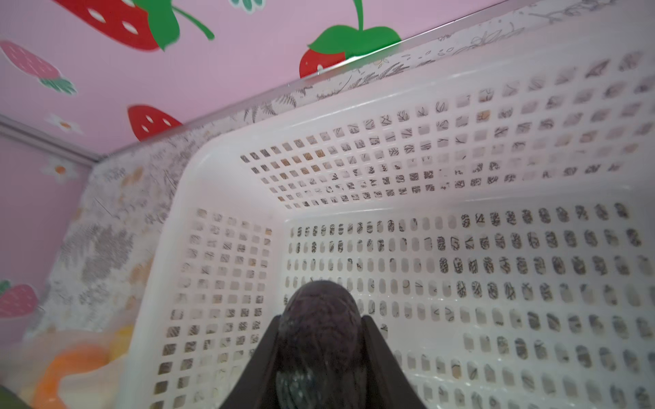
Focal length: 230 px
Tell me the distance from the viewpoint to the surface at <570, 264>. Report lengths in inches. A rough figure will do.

6 in

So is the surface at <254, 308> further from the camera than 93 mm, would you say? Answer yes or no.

yes

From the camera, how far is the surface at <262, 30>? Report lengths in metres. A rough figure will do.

0.30 m

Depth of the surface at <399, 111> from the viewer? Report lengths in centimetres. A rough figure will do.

14 cm

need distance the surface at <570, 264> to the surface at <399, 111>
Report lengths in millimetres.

147 mm

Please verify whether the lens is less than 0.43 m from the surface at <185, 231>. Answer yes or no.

yes

